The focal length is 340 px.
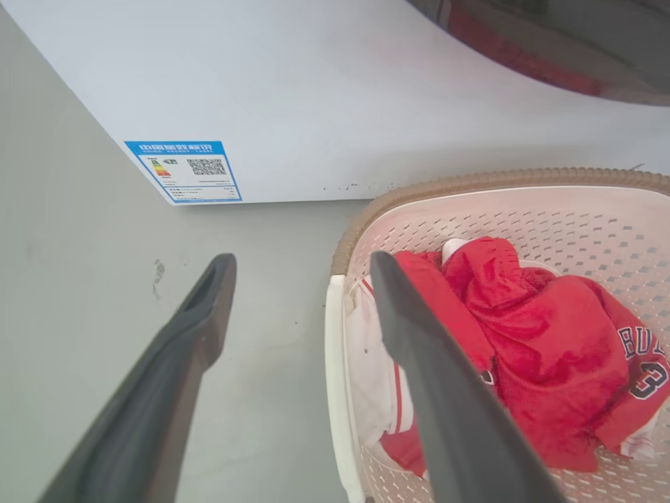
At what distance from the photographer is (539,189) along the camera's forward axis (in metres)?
0.279

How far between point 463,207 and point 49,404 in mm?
399

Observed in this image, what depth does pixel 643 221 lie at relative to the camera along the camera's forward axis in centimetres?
29.6

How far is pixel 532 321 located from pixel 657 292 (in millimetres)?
117

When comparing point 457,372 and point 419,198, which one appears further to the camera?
point 419,198

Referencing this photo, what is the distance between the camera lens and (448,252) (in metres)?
0.345

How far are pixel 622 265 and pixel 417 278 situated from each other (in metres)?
0.191

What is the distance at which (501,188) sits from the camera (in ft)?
0.915

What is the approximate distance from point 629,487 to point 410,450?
0.169 m

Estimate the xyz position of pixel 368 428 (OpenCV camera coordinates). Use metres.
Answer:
(0.029, 0.153, 0.301)

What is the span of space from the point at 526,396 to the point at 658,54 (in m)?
0.257

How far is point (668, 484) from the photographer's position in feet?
0.842

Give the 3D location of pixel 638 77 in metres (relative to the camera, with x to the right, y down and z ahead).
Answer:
(0.151, -0.086, 0.169)

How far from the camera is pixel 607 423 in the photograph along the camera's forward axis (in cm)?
28.4

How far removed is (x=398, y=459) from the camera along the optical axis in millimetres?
300

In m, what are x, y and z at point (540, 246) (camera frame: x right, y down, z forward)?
(0.204, -0.005, 0.351)

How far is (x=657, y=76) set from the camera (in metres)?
0.167

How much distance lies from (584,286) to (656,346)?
0.079 m

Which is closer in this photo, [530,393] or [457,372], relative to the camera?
[457,372]

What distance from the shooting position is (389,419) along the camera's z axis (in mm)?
309
